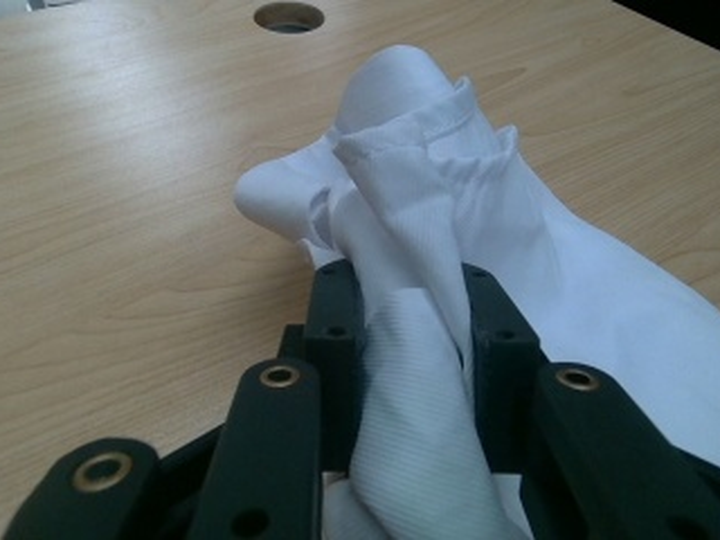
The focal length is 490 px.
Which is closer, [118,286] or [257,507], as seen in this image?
[257,507]

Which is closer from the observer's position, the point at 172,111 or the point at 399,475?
the point at 399,475

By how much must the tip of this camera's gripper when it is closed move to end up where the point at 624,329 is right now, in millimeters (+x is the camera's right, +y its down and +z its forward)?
(83, 15, 59)

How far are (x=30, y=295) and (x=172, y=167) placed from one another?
0.084 meters

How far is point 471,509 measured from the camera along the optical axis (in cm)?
6.4

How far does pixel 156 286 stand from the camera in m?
0.187

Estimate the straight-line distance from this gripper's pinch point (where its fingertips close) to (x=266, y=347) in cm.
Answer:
7.7

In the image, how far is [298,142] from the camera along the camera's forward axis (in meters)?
0.248

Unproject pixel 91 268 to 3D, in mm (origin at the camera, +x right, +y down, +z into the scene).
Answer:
(-106, 0, 190)

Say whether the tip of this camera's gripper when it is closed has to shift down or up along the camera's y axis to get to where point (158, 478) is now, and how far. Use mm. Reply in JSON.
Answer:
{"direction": "down", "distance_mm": 19}

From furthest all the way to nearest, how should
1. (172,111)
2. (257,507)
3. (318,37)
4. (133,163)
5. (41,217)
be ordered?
(318,37), (172,111), (133,163), (41,217), (257,507)

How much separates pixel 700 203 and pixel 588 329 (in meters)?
0.125

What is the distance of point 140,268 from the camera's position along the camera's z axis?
0.192 meters

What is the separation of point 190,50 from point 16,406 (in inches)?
9.08

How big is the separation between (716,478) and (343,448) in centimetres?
5.0

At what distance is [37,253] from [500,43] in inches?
11.96

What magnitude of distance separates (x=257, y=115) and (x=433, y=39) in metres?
0.146

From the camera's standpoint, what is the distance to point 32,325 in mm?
173

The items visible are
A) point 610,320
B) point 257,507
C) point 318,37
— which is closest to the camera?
point 257,507

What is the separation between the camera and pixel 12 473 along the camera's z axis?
0.463ft

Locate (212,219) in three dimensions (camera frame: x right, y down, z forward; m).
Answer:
(-0.064, -0.022, 0.211)

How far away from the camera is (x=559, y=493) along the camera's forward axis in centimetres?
6.2

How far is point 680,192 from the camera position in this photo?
24.6 centimetres

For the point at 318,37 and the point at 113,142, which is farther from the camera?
the point at 318,37

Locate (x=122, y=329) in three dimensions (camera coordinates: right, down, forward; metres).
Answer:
(-0.085, 0.021, 0.174)

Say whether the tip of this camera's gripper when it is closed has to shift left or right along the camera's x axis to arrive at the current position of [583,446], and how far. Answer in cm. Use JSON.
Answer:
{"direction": "right", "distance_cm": 1.7}

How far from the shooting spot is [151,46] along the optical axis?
11.77 inches
